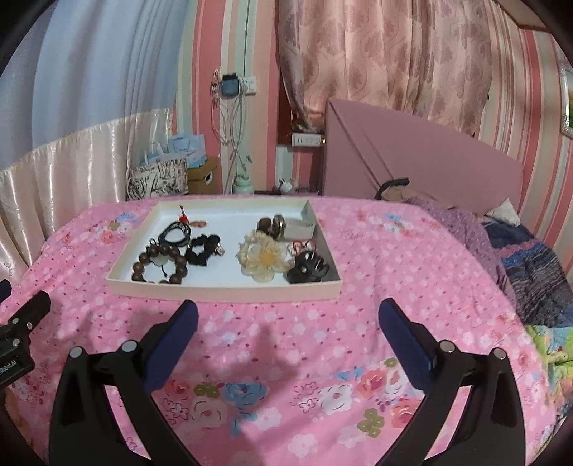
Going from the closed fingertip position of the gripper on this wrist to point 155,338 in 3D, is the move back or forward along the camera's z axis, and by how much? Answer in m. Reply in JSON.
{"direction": "back", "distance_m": 0.060}

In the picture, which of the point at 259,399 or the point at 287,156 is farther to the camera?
the point at 287,156

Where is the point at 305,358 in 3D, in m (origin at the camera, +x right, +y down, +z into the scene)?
(0.020, 0.134, 0.212)

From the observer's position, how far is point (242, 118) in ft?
3.23

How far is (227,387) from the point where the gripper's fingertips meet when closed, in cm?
13.8

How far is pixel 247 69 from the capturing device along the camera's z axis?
0.84 meters

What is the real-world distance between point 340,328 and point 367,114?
3.436ft

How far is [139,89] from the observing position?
1.800 feet

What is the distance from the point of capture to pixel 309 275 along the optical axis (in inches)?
11.27

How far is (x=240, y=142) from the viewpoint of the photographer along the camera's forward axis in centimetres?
104.8

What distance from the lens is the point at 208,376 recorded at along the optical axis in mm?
183

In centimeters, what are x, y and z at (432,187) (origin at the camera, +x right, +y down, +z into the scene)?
(87.6, -28.6, 109.4)

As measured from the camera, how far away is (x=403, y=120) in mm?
954

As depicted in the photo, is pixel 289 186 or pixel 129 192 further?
pixel 289 186

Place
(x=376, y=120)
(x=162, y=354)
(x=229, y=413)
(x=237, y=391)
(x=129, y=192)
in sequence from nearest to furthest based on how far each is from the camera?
(x=162, y=354) → (x=229, y=413) → (x=237, y=391) → (x=129, y=192) → (x=376, y=120)

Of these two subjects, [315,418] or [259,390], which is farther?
[259,390]

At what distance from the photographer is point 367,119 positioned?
940 mm

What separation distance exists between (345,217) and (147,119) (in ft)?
3.12

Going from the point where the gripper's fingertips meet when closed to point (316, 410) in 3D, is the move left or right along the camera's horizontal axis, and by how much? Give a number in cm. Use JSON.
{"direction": "right", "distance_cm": 2.7}

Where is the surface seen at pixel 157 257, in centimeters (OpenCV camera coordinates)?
(-21.0, 3.6, 31.4)

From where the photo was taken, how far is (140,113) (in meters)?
0.64

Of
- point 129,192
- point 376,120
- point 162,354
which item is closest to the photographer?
point 162,354

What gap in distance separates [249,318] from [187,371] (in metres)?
0.10

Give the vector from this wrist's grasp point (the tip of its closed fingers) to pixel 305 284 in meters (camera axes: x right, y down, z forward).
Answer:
(0.022, 0.023, 0.134)

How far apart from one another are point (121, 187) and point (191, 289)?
56.8 cm

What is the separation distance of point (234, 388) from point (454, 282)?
0.38 m

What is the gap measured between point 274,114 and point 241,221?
79.6 centimetres
